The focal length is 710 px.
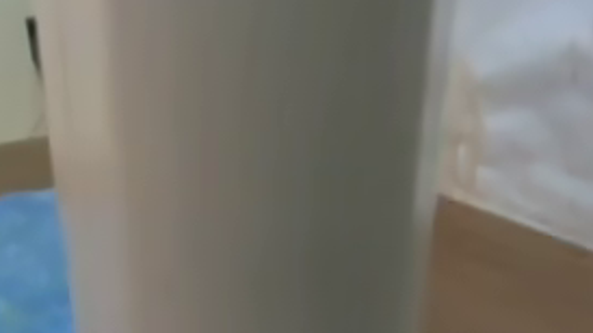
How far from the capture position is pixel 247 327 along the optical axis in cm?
5.1

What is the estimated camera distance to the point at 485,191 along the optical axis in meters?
0.602

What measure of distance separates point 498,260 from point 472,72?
0.167 meters

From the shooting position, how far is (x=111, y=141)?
0.167 ft

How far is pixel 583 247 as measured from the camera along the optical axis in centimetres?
53.2

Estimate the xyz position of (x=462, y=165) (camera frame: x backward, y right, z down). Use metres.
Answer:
(-0.617, 0.138, 0.001)

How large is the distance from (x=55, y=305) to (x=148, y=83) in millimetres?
431

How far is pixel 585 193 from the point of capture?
52.8 centimetres

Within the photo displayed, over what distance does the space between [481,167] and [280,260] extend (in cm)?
57.0

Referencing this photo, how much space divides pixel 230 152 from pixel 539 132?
53.8 cm

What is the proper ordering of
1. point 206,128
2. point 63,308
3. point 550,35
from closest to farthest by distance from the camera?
point 206,128 < point 63,308 < point 550,35

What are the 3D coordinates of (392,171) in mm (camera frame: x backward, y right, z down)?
(-52, 7, 0)

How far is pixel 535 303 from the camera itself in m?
0.451

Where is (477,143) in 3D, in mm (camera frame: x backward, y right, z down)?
(-602, 146, -17)

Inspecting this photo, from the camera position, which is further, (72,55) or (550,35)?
(550,35)

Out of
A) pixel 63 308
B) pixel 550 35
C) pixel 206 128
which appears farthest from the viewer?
pixel 550 35

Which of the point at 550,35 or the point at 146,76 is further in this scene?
the point at 550,35

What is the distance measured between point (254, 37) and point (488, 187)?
0.575 meters

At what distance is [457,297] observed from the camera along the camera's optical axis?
461 mm

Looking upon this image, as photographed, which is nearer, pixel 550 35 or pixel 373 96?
pixel 373 96

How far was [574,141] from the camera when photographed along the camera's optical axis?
53.1 cm

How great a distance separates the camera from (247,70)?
1.86 inches
